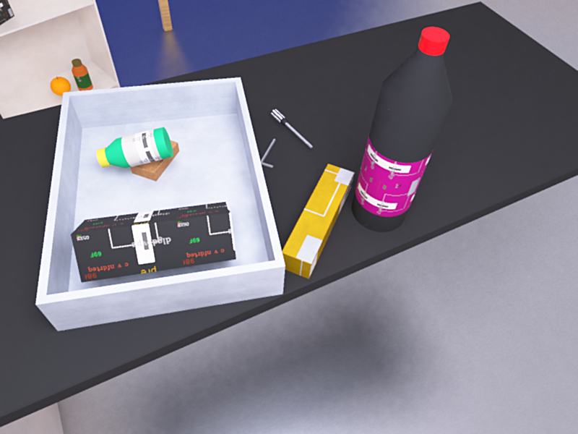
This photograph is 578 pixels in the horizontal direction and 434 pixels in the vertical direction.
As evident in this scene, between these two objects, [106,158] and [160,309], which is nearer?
[160,309]

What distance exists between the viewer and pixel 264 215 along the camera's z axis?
0.651 m

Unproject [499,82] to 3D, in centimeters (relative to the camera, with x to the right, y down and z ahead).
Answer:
(44.9, -28.5, 98.5)

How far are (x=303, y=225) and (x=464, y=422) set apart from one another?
956mm

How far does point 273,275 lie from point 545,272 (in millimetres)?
1361

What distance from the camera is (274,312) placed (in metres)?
1.466

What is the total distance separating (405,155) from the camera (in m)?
0.594

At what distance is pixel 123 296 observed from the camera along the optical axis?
1.870 feet

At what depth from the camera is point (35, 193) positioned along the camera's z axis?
0.741 m

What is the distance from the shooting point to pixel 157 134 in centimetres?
71.7

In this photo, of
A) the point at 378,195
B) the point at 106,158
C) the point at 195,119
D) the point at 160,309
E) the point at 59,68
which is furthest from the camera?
the point at 59,68

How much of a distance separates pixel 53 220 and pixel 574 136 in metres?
0.921

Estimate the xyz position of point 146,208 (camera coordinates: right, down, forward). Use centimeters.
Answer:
(-22.5, -1.3, 72.9)

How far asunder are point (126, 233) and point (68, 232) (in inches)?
5.50

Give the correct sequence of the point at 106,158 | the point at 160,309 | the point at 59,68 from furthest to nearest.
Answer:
the point at 59,68
the point at 106,158
the point at 160,309

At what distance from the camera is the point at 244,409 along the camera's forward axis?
4.207 ft

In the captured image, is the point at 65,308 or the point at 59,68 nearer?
the point at 65,308

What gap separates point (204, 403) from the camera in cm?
128.8

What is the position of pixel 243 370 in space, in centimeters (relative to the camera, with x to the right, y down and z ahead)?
(-13.4, 44.8, 134.8)

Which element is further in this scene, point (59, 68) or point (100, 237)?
point (59, 68)

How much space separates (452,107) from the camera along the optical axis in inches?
36.48

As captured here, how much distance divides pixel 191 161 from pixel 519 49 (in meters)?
0.805

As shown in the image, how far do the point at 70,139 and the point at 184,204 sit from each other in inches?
8.38
